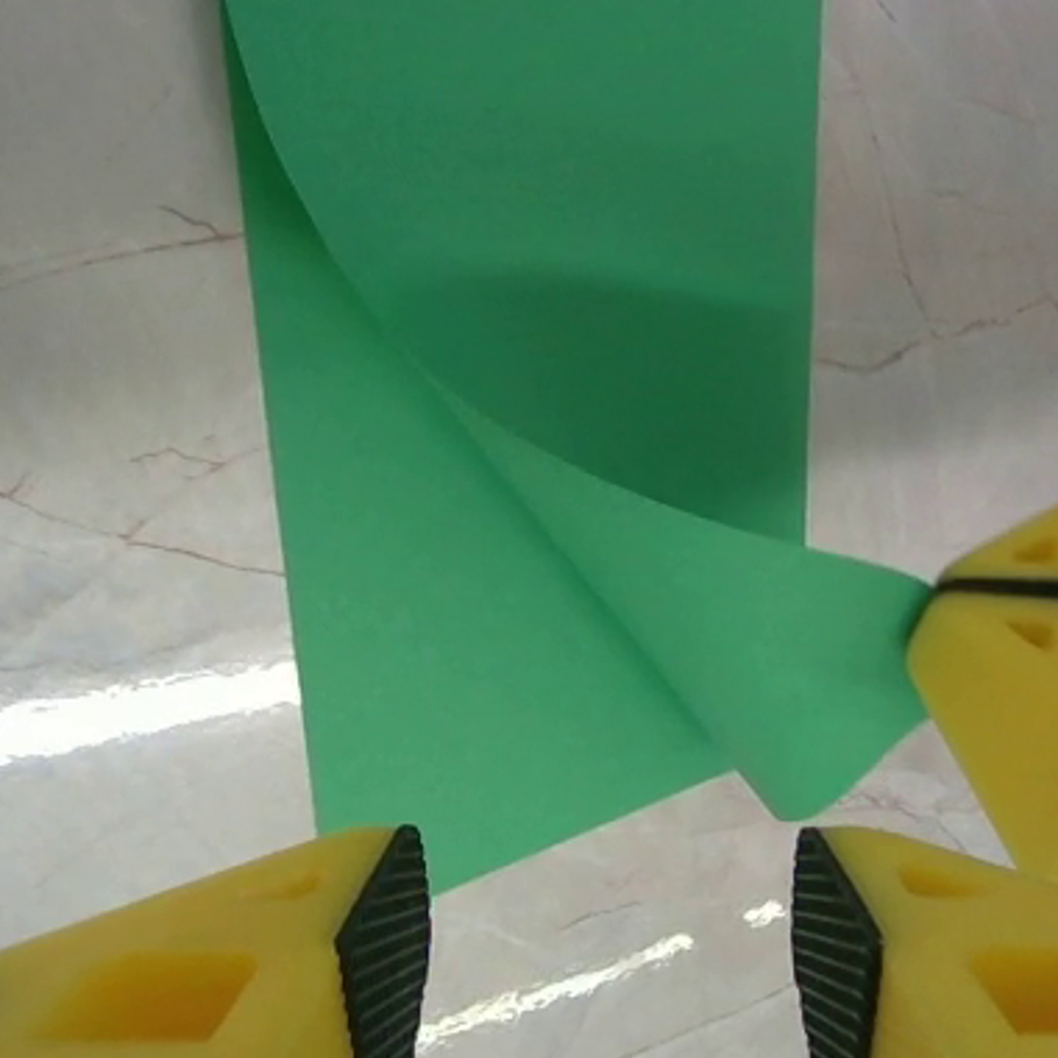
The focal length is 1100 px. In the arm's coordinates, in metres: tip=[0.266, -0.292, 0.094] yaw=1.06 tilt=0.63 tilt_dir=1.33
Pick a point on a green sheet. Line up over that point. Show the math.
Green sheet: at (524, 18)
Where the gripper would land: (289, 595)
Offset right in the image ≈ 0.038 m
Offset up in the image ≈ 0.077 m
Image right, in the arm's axes = (cos(yaw), sin(yaw)) = (cos(1.06), sin(1.06)) = (0.489, 0.872)
Image up, in the arm's axes = (-sin(yaw), cos(yaw)) = (-0.872, 0.489)
Move = offset right × image right + offset up × image up = 0.038 × (0.489, 0.872) + 0.077 × (-0.872, 0.489) = (-0.049, 0.071) m
New position = tip + move = (0.266, -0.292) + (-0.049, 0.071) = (0.217, -0.221) m
Distance to move = √((-0.049)² + 0.071²) = 0.086 m
Lined up to begin with (within 0.02 m)? 0.086 ≥ 0.02, so no
